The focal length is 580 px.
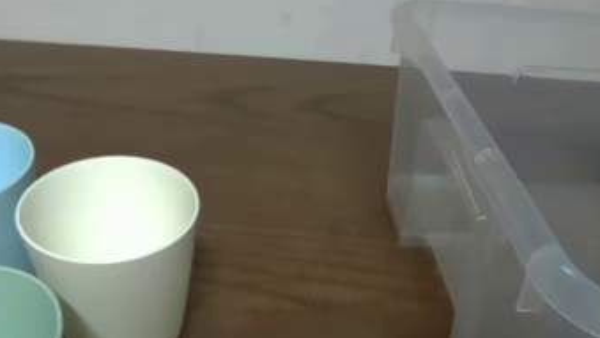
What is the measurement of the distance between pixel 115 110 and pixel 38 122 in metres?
0.06

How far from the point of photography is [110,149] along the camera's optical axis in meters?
0.44

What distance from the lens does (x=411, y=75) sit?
0.30 m

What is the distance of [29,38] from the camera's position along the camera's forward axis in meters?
0.60

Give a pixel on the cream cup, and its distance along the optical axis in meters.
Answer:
[107, 266], 0.228 meters

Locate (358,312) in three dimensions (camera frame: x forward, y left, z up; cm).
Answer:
(32.7, -3.4, -8.2)

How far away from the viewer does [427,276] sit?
0.36m

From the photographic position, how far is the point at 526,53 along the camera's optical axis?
0.37 meters

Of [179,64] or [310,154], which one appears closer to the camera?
[310,154]

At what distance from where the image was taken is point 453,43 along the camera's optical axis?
362 millimetres

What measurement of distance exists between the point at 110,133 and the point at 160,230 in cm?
20.3

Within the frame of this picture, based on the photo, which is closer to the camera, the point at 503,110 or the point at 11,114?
the point at 503,110

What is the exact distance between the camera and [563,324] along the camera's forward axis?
6.54 inches

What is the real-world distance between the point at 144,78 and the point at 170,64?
0.134 feet

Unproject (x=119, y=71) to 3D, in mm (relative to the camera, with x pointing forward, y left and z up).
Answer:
(556, 173, 93)

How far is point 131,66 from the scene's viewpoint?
56.6 centimetres

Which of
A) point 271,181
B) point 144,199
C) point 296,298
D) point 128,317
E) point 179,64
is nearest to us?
point 128,317

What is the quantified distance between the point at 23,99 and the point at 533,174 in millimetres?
423
